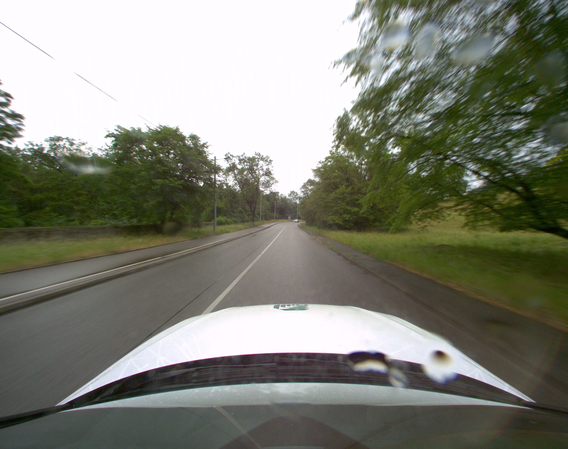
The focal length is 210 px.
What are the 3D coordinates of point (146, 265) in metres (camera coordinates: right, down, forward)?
(-5.00, 1.46, 7.51)

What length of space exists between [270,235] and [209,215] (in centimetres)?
3752

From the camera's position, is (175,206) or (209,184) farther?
(209,184)

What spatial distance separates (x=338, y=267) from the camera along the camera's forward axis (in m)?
7.48

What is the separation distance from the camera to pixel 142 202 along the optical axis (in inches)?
671

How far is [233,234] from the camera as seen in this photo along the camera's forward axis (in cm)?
2335

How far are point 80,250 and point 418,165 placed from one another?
15.8 meters

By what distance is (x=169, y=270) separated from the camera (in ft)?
23.3

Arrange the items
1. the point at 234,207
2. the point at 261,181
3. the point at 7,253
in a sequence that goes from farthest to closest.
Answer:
1. the point at 234,207
2. the point at 261,181
3. the point at 7,253

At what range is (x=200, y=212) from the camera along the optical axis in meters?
24.5

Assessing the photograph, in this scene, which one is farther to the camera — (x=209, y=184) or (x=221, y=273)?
(x=209, y=184)

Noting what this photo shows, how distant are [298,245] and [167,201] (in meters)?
11.1

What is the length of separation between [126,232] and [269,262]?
49.4 ft

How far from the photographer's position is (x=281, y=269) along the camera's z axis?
23.2ft

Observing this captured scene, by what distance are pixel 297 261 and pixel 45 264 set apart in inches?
333

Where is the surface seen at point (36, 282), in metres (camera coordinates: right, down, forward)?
(-6.20, 1.43, 5.23)

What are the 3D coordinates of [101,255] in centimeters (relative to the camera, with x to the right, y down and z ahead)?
(-791, 133, 901)

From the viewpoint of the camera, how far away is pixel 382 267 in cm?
704

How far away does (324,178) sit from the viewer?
26.3 metres

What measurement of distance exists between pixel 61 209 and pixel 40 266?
114ft

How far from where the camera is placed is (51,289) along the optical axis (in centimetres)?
471

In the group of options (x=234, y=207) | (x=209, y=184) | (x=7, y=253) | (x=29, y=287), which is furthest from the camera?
(x=234, y=207)

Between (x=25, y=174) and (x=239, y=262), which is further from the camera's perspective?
(x=25, y=174)
